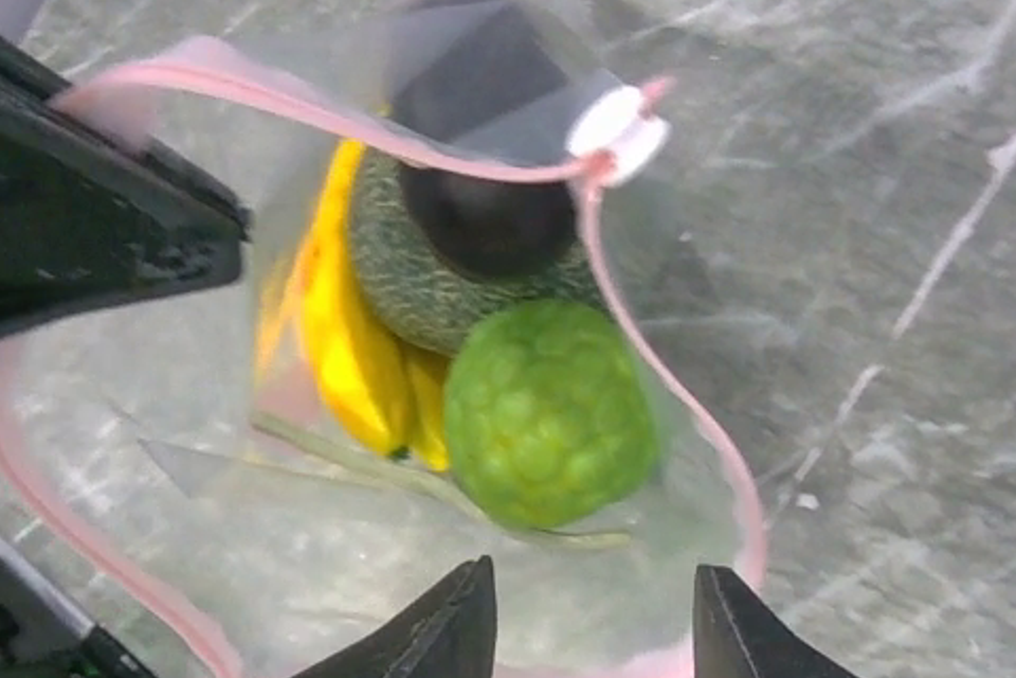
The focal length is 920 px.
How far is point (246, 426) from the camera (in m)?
0.457
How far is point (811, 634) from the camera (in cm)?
37.9
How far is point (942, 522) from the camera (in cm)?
36.9
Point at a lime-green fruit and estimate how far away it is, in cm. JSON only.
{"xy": [555, 445], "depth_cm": 27.1}
